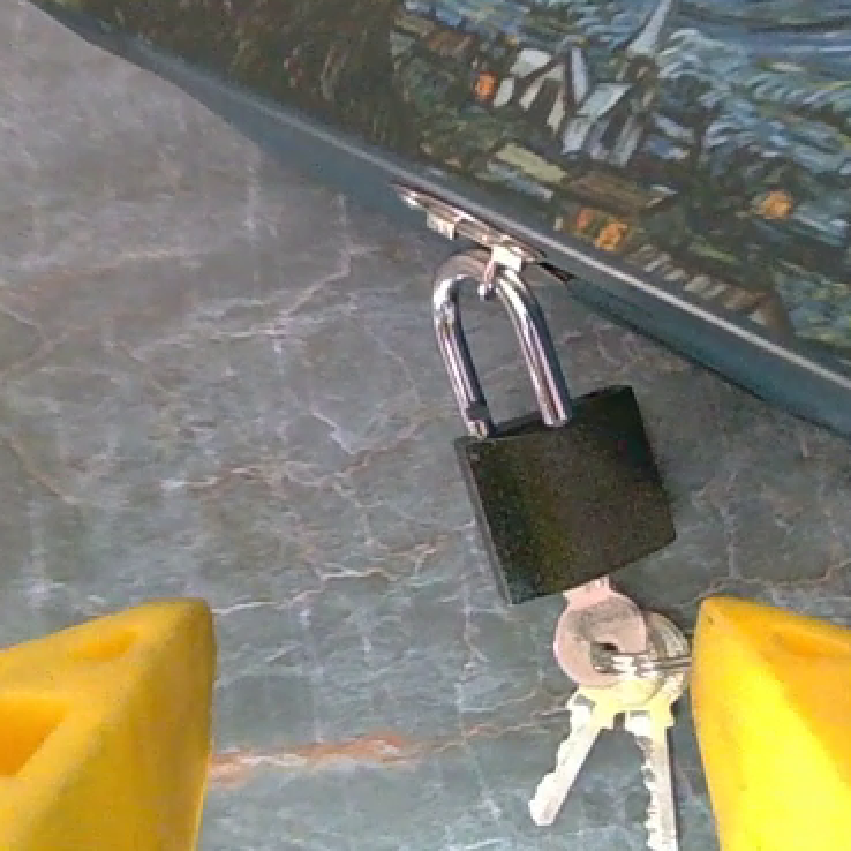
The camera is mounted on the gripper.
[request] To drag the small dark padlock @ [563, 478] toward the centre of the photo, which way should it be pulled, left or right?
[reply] left
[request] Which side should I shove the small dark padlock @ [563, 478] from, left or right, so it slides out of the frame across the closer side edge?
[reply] left
